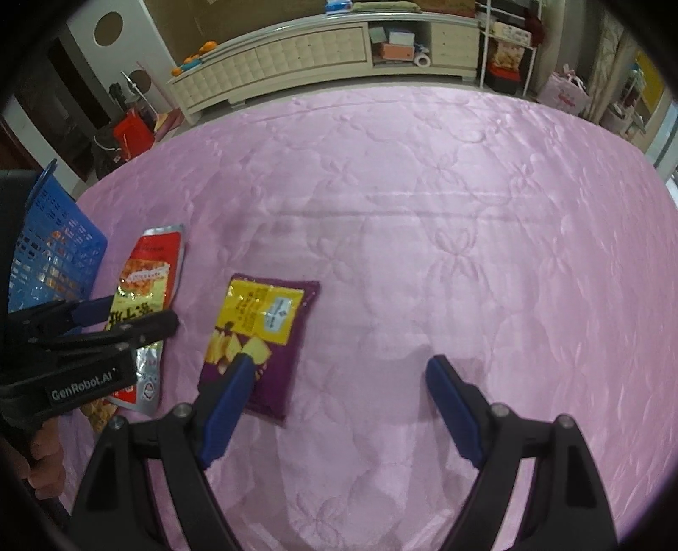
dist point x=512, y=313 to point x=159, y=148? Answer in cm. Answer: 46.8
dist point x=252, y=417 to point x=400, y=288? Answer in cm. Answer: 10.9
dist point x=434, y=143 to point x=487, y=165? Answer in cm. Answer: 4.8
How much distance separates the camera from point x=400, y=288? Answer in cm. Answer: 14.1
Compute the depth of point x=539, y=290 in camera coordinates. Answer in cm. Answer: 12.4
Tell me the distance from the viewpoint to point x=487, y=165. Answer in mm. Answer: 167
